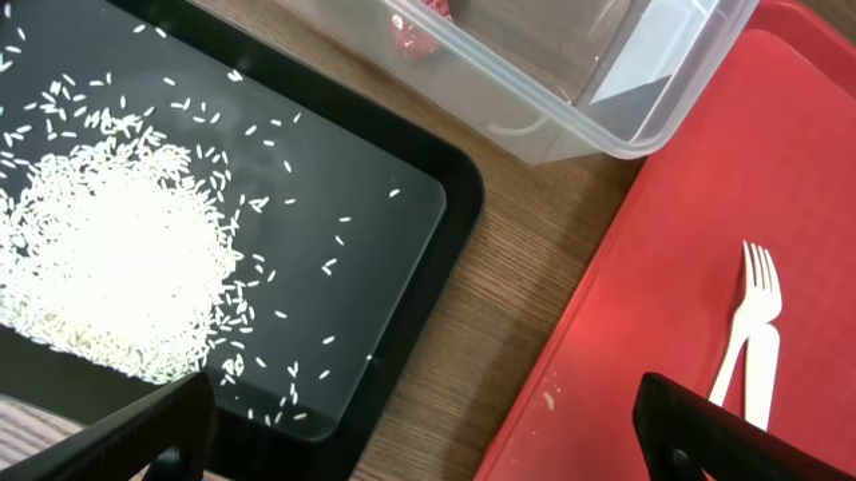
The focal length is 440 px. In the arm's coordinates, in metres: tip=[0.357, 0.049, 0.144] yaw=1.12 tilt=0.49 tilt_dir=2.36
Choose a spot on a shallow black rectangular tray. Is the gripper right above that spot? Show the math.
Shallow black rectangular tray: at (55, 381)
Going straight down, the gripper lands at: (380, 302)
Error right in the picture ≈ -0.152 m
Error up in the picture ≈ -0.034 m
Picture right, in the arm's axes = (cos(yaw), sin(yaw)) = (cos(1.12), sin(1.12)) = (0.436, 0.900)
Picture up, in the arm's axes = (-sin(yaw), cos(yaw)) = (-0.900, 0.436)
Move = error right × picture right + error up × picture up = -0.152 × (0.436, 0.900) + (-0.034) × (-0.900, 0.436) = (-0.036, -0.152) m
Target = tip + move = (0.357, 0.049) + (-0.036, -0.152) = (0.321, -0.103) m
Distance to move = √((-0.036)² + (-0.152)²) = 0.156 m
Lined up (within 0.02 m)? 0.156 ≥ 0.02, so no
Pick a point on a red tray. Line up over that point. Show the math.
Red tray: at (751, 178)
Going straight down, the gripper lands at: (380, 302)
Error right in the picture ≈ 0.246 m
Error up in the picture ≈ 0.081 m
Picture right, in the arm's axes = (cos(yaw), sin(yaw)) = (cos(1.12), sin(1.12)) = (0.436, 0.900)
Picture up, in the arm's axes = (-sin(yaw), cos(yaw)) = (-0.900, 0.436)
Move = error right × picture right + error up × picture up = 0.246 × (0.436, 0.900) + 0.081 × (-0.900, 0.436) = (0.034, 0.257) m
Target = tip + move = (0.357, 0.049) + (0.034, 0.257) = (0.391, 0.306) m
Distance to move = √(0.034² + 0.257²) = 0.259 m
Already lined up (within 0.02 m)? 0.259 ≥ 0.02, so no
